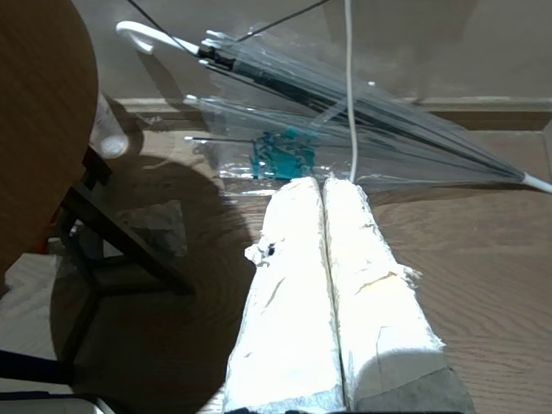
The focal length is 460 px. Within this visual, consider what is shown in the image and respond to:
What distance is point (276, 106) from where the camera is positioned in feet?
2.266

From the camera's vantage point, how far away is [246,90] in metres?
0.690

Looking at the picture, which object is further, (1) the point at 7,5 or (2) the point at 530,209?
(2) the point at 530,209

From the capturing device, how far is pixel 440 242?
748mm

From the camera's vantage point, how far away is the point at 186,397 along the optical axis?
693 millimetres

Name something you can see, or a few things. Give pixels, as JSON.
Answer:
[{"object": "clear umbrella", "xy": [322, 97]}]

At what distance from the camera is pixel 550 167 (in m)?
0.779

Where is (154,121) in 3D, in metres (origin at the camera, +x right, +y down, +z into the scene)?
(-0.232, -0.162, 0.886)

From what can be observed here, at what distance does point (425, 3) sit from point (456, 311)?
0.448 m

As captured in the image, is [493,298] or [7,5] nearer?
[7,5]

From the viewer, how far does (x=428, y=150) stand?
0.720 m

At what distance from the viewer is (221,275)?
76.8 cm

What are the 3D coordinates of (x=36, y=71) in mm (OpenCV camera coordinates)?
(-148, -83, 286)

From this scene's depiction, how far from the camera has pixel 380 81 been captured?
74.5 cm

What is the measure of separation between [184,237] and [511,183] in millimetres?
558

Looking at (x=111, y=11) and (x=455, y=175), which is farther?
(x=455, y=175)

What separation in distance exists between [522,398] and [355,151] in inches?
17.04

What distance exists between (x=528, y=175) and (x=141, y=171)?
679 millimetres
